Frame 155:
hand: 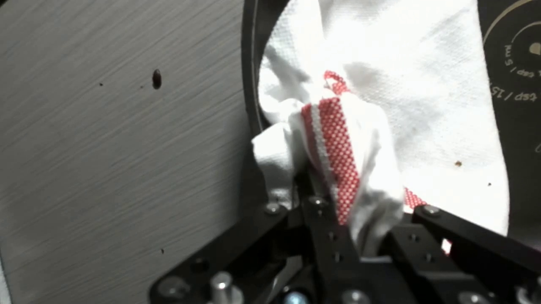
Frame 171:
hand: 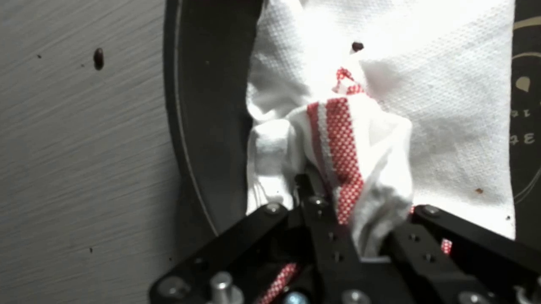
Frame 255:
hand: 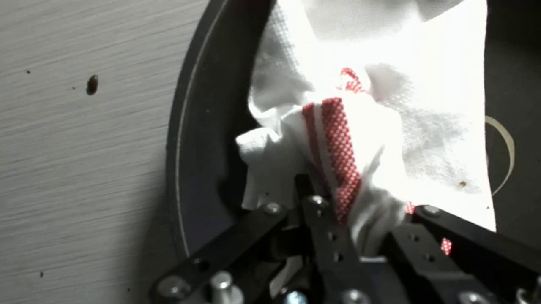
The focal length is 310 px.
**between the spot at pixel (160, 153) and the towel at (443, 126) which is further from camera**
The spot at pixel (160, 153) is farther.

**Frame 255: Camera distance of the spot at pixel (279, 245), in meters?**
The depth is 0.118 m.

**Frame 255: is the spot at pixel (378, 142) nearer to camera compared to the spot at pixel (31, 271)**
yes

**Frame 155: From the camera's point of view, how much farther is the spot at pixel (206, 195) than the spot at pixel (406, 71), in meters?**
0.079 m more distance.

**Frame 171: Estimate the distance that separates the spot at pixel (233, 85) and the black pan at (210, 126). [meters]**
I get 0.026 m.

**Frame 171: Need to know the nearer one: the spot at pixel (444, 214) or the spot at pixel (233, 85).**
Pretty sure it's the spot at pixel (444, 214).

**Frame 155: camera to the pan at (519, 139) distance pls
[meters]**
About 0.196 m.

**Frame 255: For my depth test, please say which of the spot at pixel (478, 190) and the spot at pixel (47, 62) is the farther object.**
That would be the spot at pixel (47, 62).

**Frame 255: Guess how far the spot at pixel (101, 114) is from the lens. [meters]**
Roughly 0.208 m.

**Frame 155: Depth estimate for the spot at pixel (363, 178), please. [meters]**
Looks like 0.124 m.

